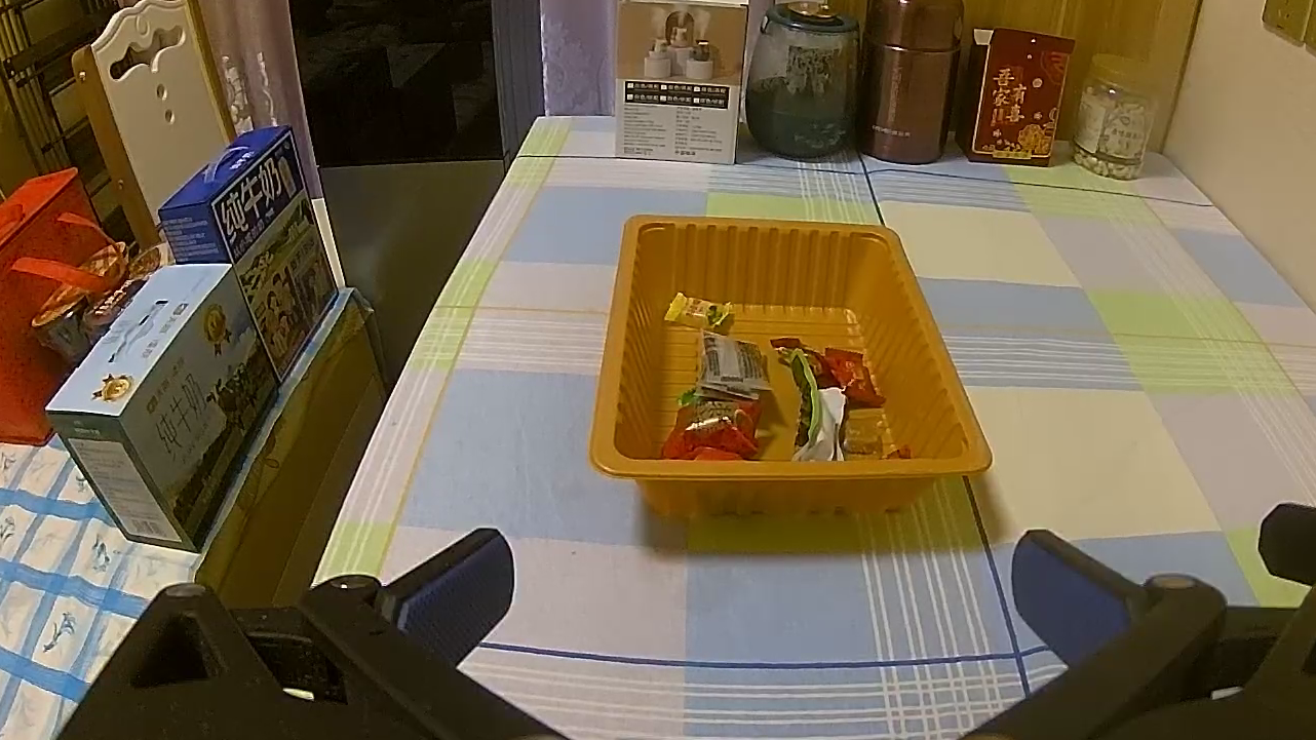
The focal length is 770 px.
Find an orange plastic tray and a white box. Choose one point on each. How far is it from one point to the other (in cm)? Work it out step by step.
Orange plastic tray: at (785, 240), depth ≈ 59.6 cm
White box: at (683, 71), depth ≈ 75.6 cm
Difference in the image plane ≈ 22.6 cm
Depth difference = 75.6 - 59.6 = 16.0 cm
Straight-line distance = √(difference in the image plane² + depth difference²) = √(22.6² + 16.0²) = 27.7 cm
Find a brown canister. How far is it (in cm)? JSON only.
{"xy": [914, 76], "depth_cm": 80.4}
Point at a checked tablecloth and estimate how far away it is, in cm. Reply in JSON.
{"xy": [1145, 358], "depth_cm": 59.0}
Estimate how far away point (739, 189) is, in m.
0.776
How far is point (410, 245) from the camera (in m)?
1.082
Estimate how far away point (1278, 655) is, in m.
0.066
